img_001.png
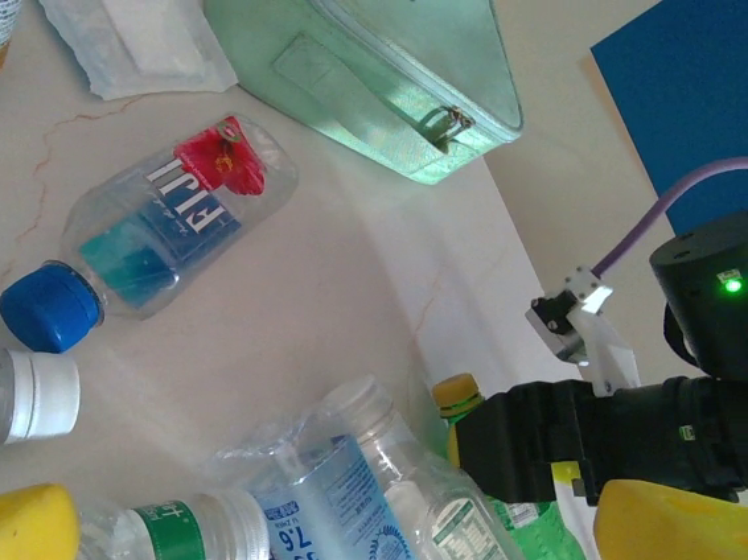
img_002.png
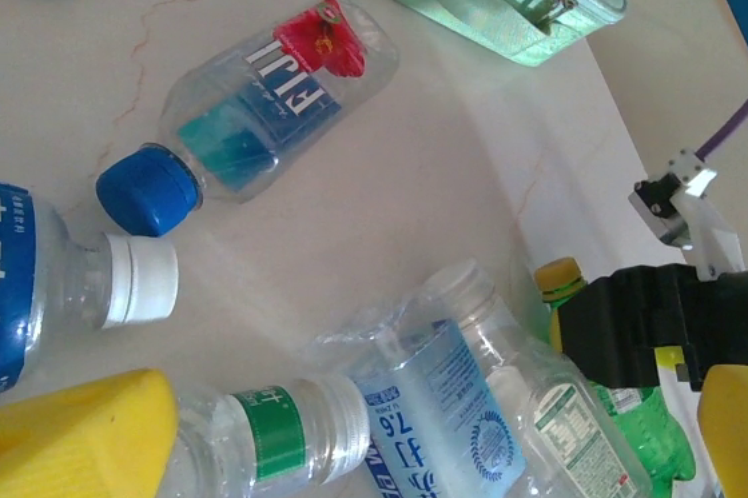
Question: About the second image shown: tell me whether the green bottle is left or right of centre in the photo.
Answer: right

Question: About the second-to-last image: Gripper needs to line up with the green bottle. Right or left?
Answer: right

